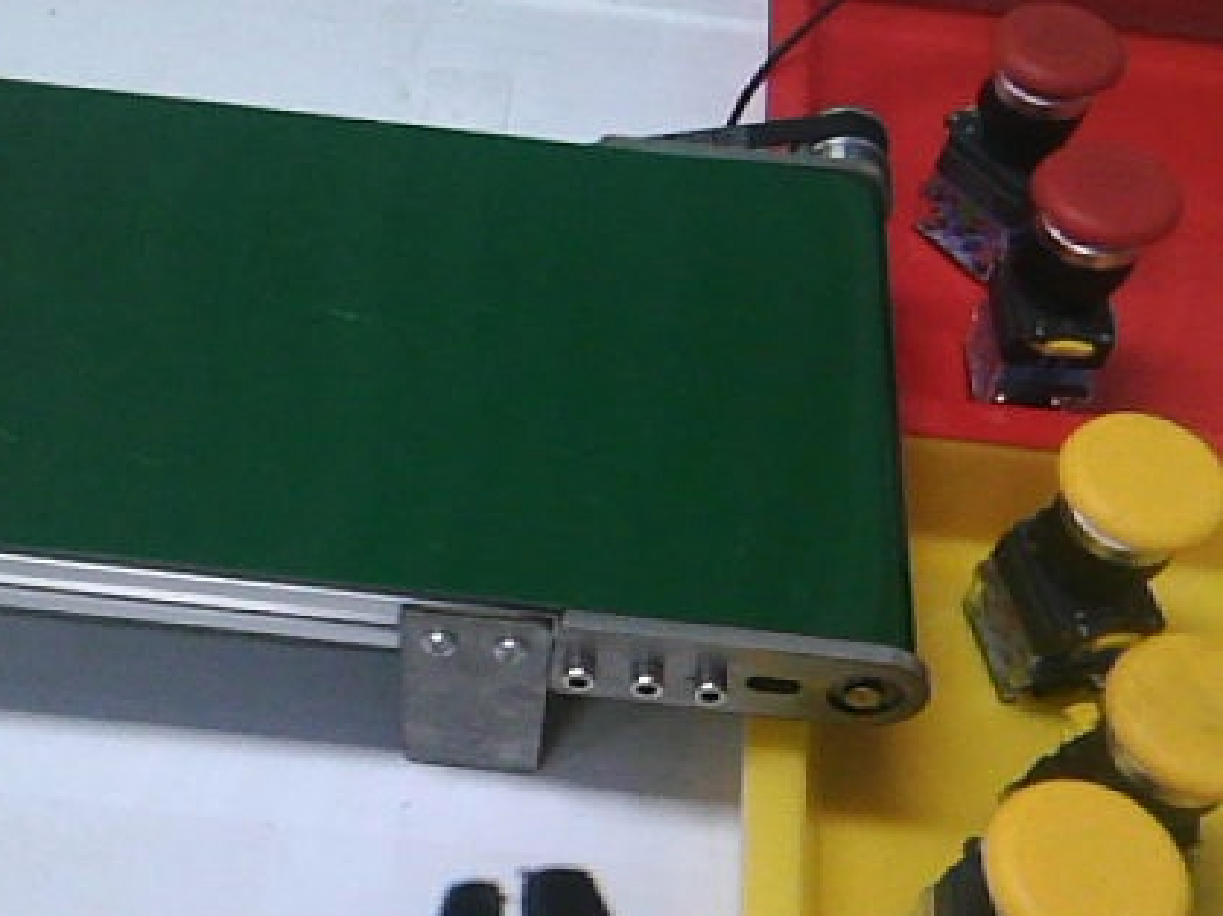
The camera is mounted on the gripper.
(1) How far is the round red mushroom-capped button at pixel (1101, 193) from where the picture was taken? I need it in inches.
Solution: roughly 14.7 inches
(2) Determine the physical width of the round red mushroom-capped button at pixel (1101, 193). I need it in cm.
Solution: roughly 3.7 centimetres
